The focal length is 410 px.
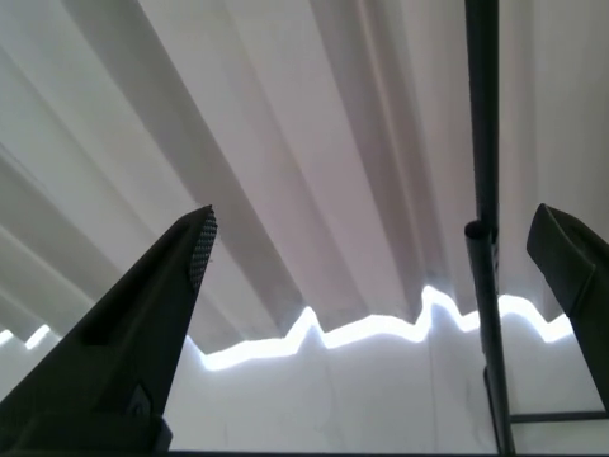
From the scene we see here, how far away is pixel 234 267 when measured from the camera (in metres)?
1.086

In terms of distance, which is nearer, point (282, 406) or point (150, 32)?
point (150, 32)

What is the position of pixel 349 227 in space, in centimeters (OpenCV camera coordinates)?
(10.8, -0.2, 98.3)

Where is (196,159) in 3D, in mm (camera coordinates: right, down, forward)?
(-221, -142, 870)

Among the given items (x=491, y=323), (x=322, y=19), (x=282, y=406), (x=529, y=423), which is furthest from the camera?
(x=282, y=406)

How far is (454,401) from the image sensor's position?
0.978m

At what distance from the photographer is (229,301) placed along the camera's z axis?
1190 mm

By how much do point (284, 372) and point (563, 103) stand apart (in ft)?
3.125

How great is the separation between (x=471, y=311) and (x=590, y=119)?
1.825 feet

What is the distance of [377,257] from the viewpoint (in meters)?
1.042

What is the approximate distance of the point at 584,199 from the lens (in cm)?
86.0

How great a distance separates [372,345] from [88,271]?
3.205 ft

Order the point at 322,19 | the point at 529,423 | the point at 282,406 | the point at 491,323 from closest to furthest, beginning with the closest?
the point at 491,323 < the point at 322,19 < the point at 529,423 < the point at 282,406

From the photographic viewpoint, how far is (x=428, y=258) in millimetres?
1076

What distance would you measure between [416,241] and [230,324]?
0.614 metres

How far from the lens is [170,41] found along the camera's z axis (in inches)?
27.58

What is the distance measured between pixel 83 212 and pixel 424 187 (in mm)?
796

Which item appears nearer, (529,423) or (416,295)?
(529,423)

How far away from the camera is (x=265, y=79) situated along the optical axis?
73.8 centimetres

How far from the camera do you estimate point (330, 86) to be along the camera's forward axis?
29.11 inches

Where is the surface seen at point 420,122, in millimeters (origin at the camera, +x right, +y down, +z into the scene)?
(228, -208, 796)

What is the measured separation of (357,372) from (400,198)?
495 millimetres
